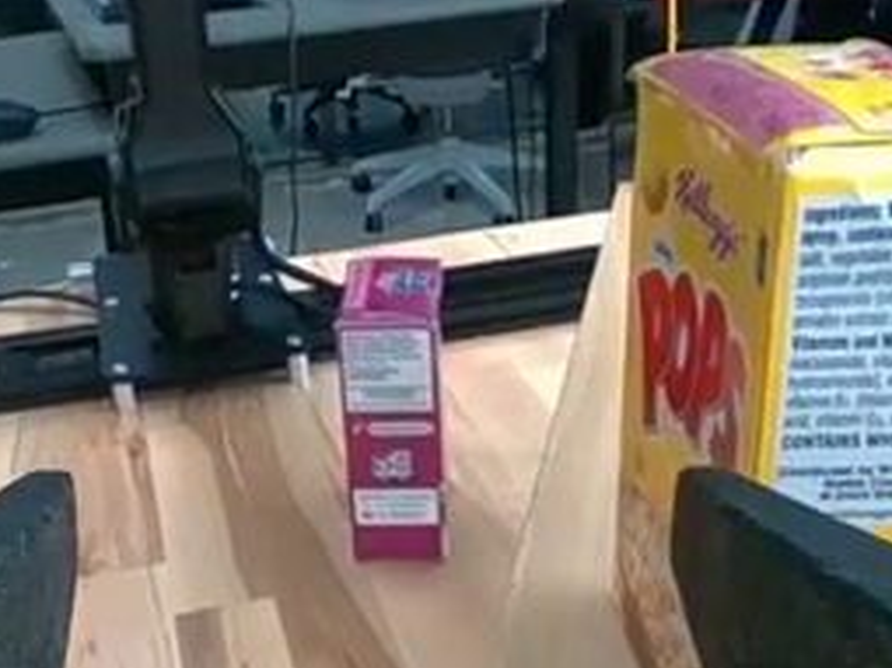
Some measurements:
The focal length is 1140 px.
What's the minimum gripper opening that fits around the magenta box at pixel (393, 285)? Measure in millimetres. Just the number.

42

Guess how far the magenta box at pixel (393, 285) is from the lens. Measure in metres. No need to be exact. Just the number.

0.50

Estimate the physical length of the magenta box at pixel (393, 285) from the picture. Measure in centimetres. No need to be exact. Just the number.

14

